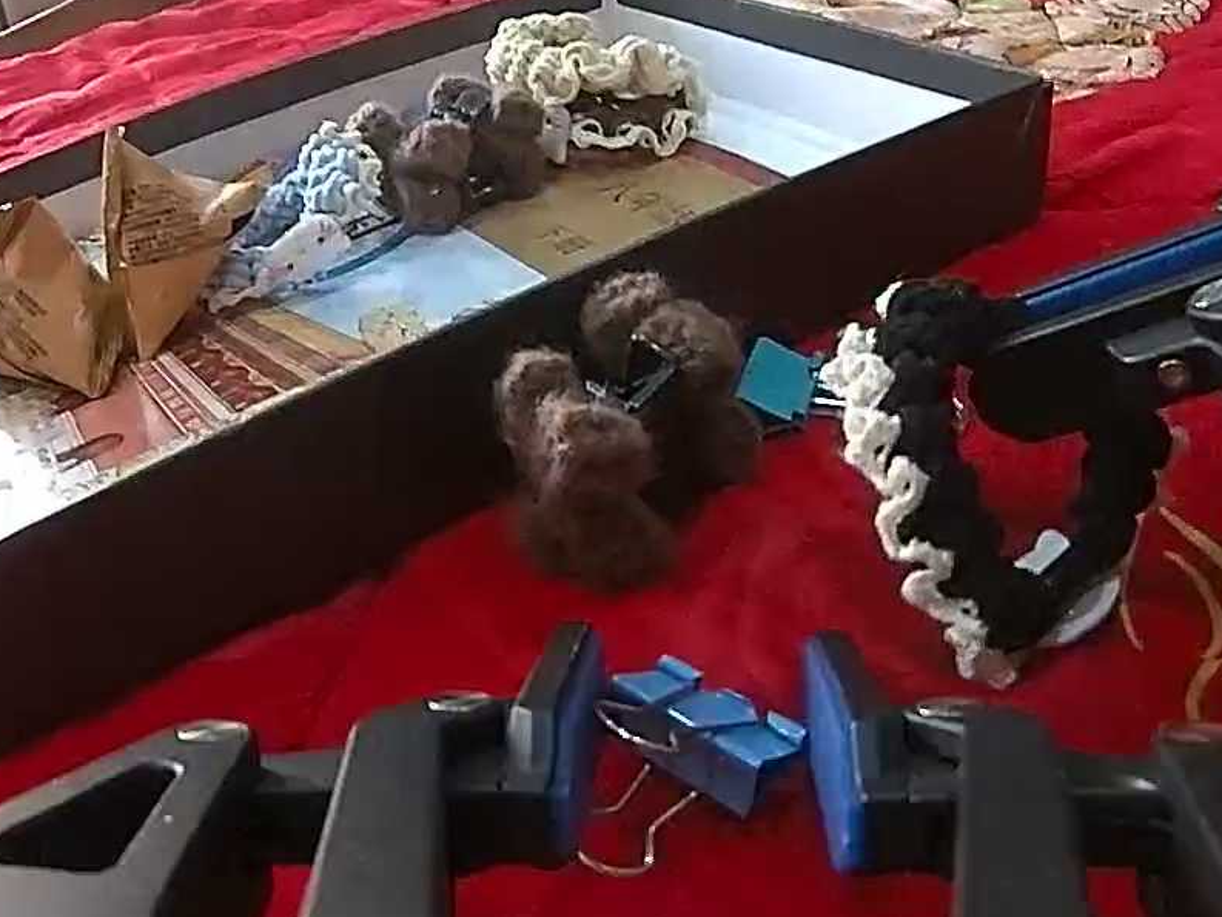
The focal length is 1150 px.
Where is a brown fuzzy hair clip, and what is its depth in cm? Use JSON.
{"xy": [618, 436], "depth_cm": 18.6}
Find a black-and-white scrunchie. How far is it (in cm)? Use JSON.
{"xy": [891, 375], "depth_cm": 17.2}
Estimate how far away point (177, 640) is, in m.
0.189
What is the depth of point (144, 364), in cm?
27.4
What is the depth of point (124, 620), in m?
0.181
